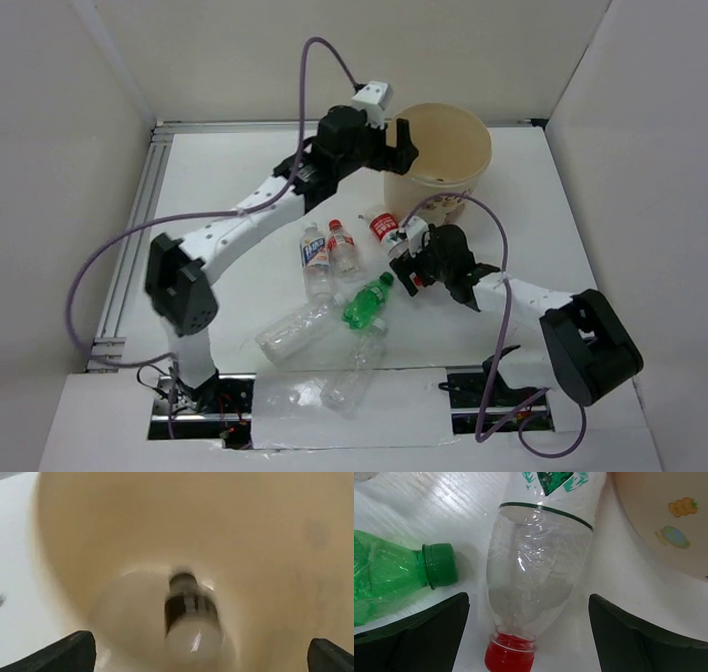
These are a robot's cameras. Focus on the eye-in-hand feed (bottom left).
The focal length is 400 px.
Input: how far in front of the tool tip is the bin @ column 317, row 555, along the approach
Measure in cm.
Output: 16.3 centimeters
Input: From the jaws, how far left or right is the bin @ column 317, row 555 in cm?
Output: Right by 9.1 centimeters
